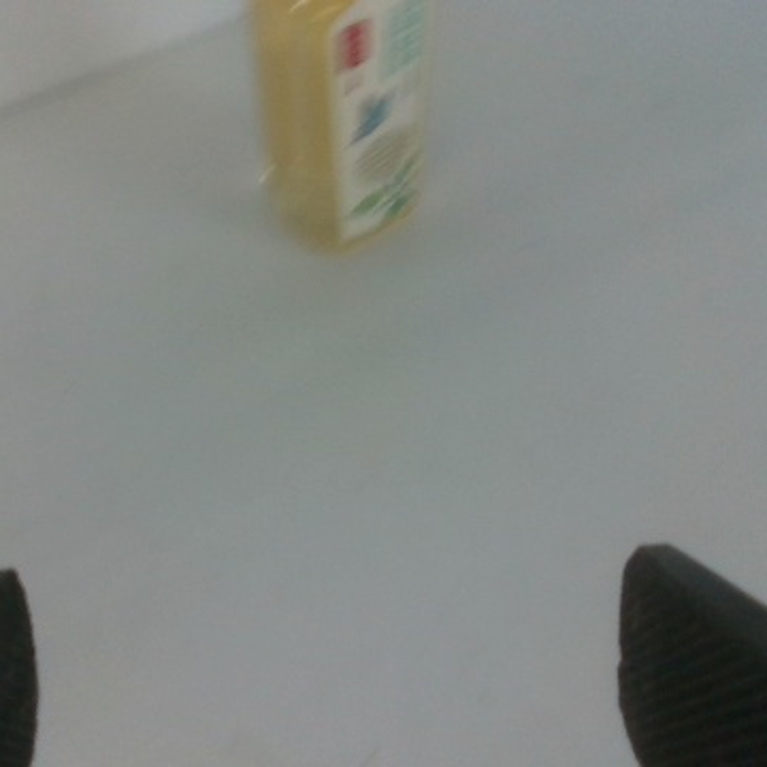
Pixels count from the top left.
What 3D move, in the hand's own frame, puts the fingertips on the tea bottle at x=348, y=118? 1.3 centimetres to the right, 3.5 centimetres up, 27.8 centimetres forward
